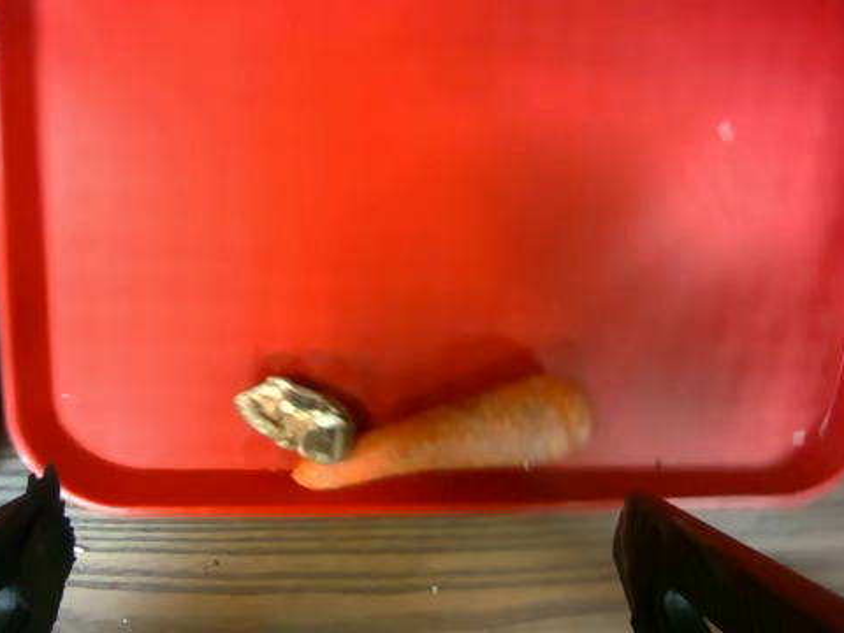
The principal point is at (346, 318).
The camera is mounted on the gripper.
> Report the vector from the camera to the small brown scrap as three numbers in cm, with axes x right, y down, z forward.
(-2.1, 4.1, 23.6)
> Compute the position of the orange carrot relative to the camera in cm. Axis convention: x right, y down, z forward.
(4.8, 4.8, 24.3)
